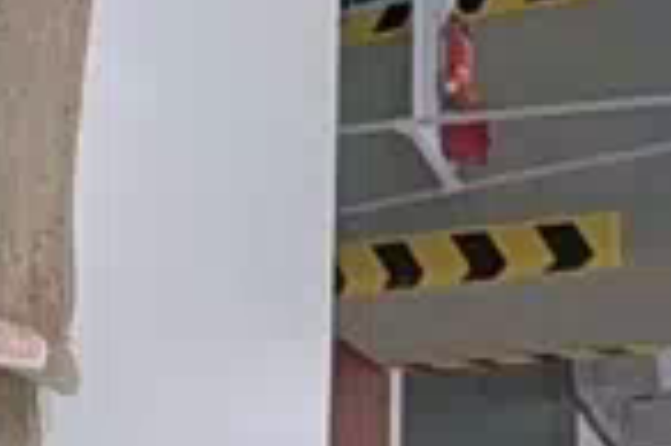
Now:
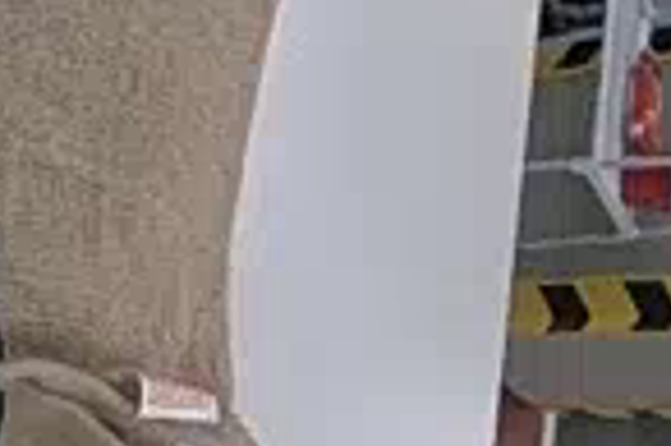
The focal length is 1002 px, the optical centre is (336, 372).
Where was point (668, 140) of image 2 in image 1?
[482, 95]
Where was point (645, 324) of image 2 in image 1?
[475, 274]
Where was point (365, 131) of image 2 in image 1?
[186, 77]
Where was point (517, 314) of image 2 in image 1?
[348, 270]
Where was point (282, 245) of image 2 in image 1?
[118, 182]
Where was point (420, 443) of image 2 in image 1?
[263, 365]
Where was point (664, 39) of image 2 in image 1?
out of view
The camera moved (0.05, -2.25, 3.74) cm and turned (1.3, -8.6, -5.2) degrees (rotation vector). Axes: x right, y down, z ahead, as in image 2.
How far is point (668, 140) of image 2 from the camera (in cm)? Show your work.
In image 1: (482, 95)
Lens distortion: small
With the camera's turn undone = (482, 95) rotated by (-1.3, 8.6, 5.2) degrees = (663, 132)
Parallax in y = 132 - 140 = -8 px, too small to triangulate
Depth by eye: about 219.5 cm
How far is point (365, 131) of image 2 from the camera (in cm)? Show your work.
In image 1: (186, 77)
Lens distortion: small
With the camera's turn undone = (186, 77) rotated by (-1.3, 8.6, 5.2) degrees = (364, 99)
Parallax in y = 99 - 131 = -32 px
Pixels from centre = 99 - 372 = -273 px
Depth = (focal length * move down - pixels from centre * move ahead) / parallax = (1002 * (-2.25) - (-273) * 3.74) / (-32) = (-2254.5 - (-1021.02)) / (-32) = -1233.48 / (-32) = 38.5 cm
